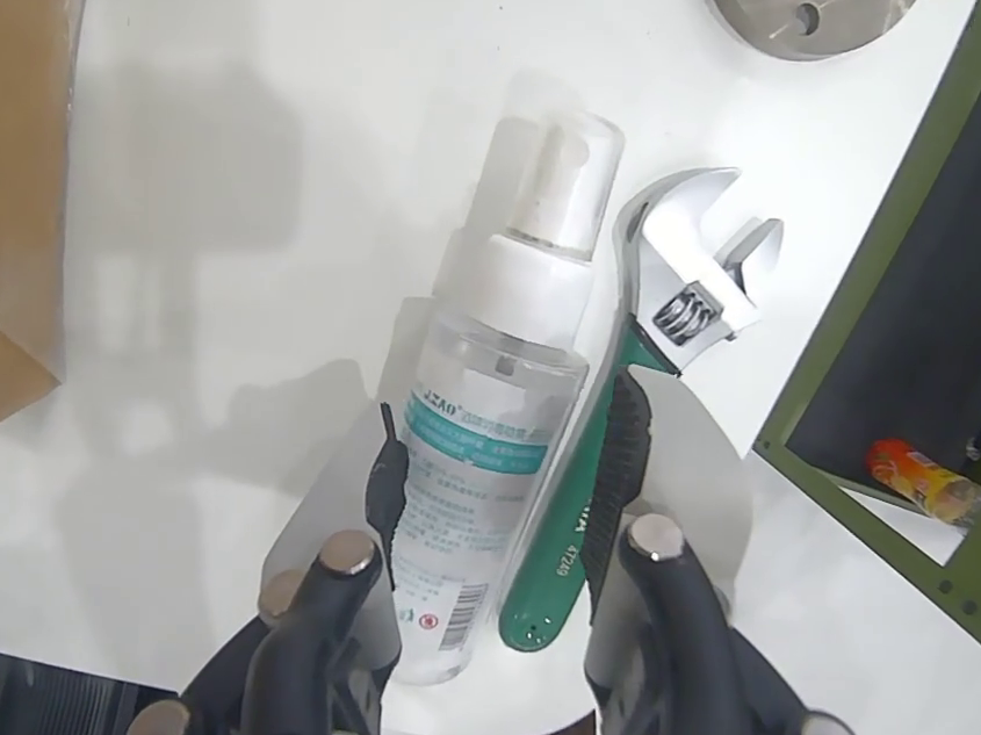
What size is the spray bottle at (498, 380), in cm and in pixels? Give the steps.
Actual size ≈ 13.8 cm
Edge pixels: (412, 682), (574, 115)
Apparent size = sqrt((574 - 412)^2 + (682 - 115)^2) = 590 px
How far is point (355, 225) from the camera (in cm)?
13.8
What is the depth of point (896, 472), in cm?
72.0
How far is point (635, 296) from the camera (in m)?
0.14
